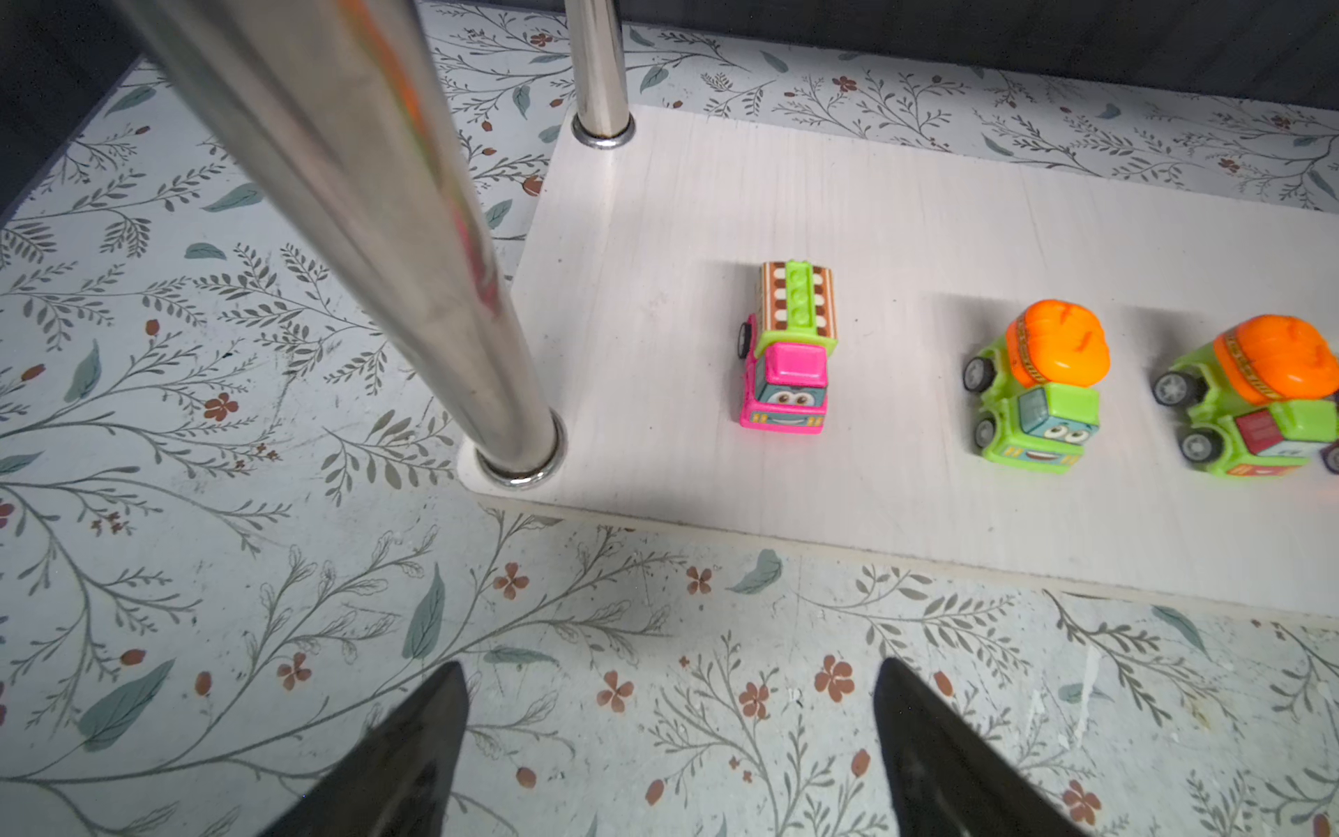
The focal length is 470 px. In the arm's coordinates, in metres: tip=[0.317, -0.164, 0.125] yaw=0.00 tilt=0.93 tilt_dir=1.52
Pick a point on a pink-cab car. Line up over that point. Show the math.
Pink-cab car: at (788, 335)
Where the gripper would land: (646, 682)
Error right in the image ≈ 0.040 m
Error up in the image ≈ 0.093 m
Image right, in the arm's axes = (cos(yaw), sin(yaw)) = (cos(0.00), sin(0.00)) = (1.000, 0.000)
Image up, in the arm's axes = (-sin(yaw), cos(yaw)) = (0.000, 1.000)
Move = error right * image right + error up * image up = 0.040 * (1.000, 0.000) + 0.093 * (0.000, 1.000) = (0.040, 0.093) m
New position = tip + move = (0.317, -0.164) + (0.040, 0.093) = (0.357, -0.071) m
Distance to move = sqrt(0.040^2 + 0.093^2) = 0.101 m
Already lined up (within 0.02 m)? 0.101 >= 0.02, so no
